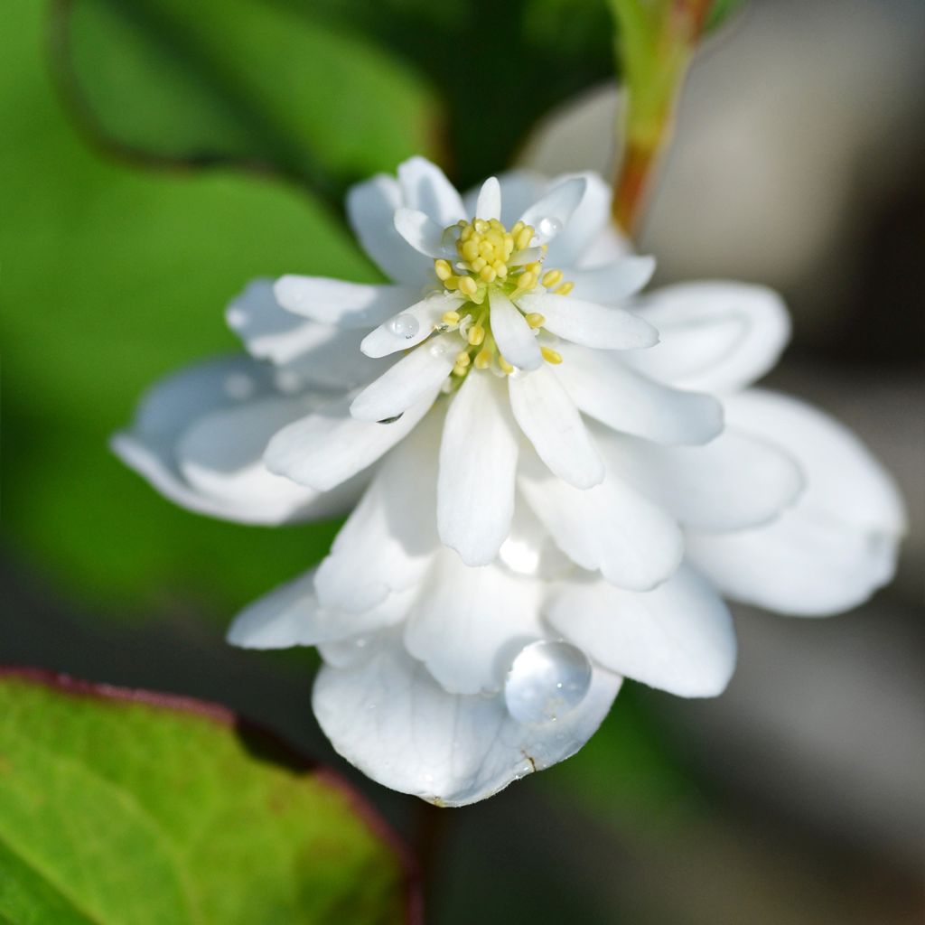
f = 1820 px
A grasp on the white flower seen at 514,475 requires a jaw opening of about 3.4 cm.
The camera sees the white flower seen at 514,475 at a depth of 7.8 cm.
